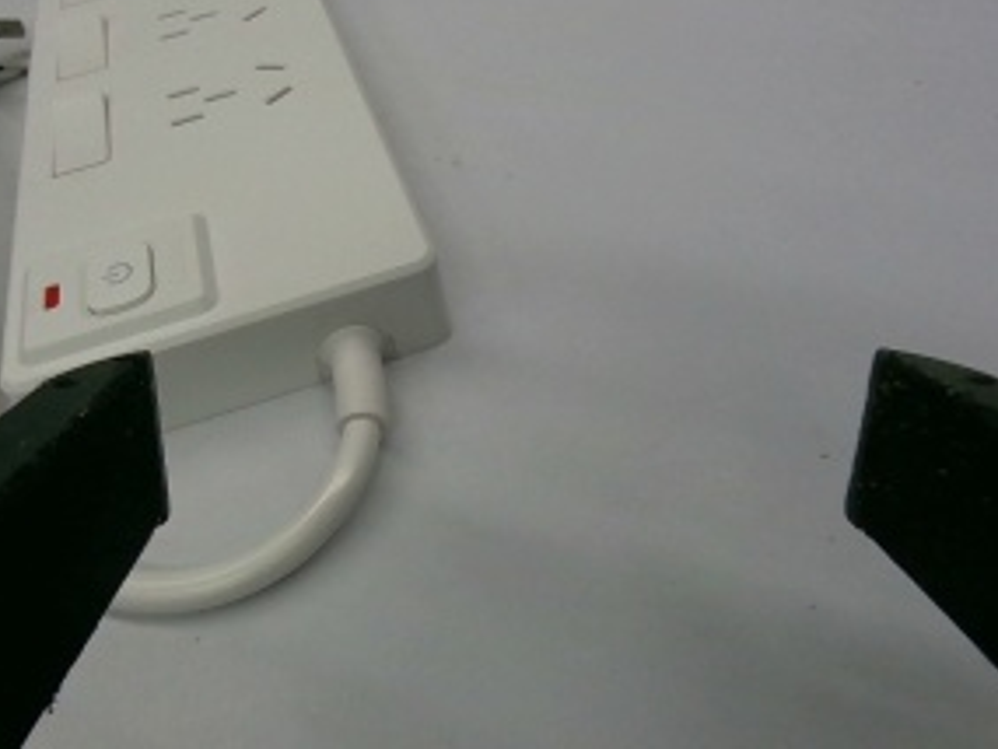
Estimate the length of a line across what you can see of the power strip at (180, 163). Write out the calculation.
Actual size ~ 8.2 cm
Edges: (18, 204), (368, 117)
Apparent size = sqrt((368 - 18)**2 + (204 - 117)**2) = 361 px
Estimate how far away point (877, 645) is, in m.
0.116
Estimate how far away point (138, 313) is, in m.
0.142
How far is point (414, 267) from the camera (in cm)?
14.6
